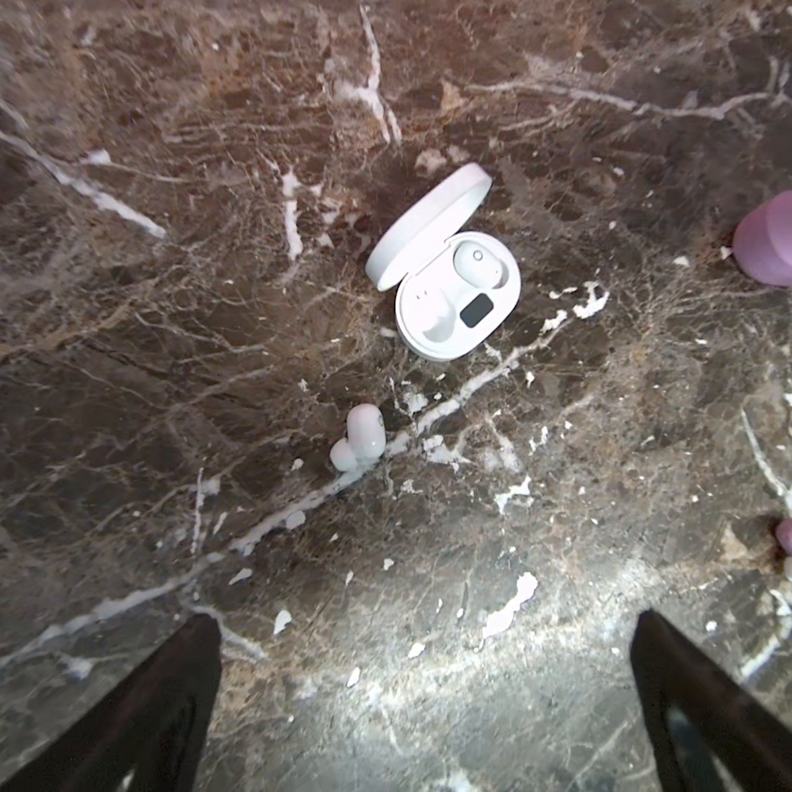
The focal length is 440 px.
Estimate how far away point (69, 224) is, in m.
0.185
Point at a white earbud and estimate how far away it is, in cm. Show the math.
Position in the image: (480, 265)
Opposite edges: (456, 249), (500, 283)
Span in pixels = √((500 - 456)² + (283 - 249)²) = 56 px
True span ≈ 2.3 cm
Distance from the camera = focal length × true span / span in pixels = 440 × 2.3 / 56 = 18.1 cm
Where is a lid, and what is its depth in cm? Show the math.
Position in the image: (449, 204)
Opposite edges: (372, 280), (483, 169)
Span in pixels = √((483 - 372)² + (280 - 169)²) = 157 px
True span ≈ 5.6 cm
Distance from the camera = focal length × true span / span in pixels = 440 × 5.6 / 157 = 15.7 cm
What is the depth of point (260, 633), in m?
0.173
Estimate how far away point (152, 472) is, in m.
0.176
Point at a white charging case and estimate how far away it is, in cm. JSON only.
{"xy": [422, 282], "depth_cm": 18.6}
